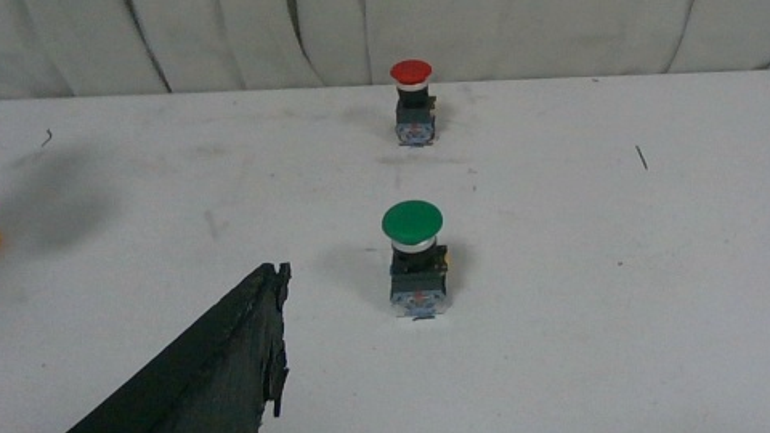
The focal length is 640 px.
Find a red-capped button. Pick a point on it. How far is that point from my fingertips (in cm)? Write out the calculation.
Where the fingertips would meet: at (517, 266), depth ≈ 10.0 cm
Red-capped button: at (411, 71), depth ≈ 58.4 cm
Ahead = object depth − fingertip depth = 58.4 − 10.0 = 48.4 cm
Right of the fingertips ≈ -5.9 cm
Down from the fingertips ≈ -7.0 cm
Total distance = √(ahead² + right² + down²) = √(48.4² + (-5.9)² + (-7.0)²) = 49.3 cm
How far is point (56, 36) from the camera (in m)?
0.662
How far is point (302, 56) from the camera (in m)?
0.692
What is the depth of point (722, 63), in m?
0.716
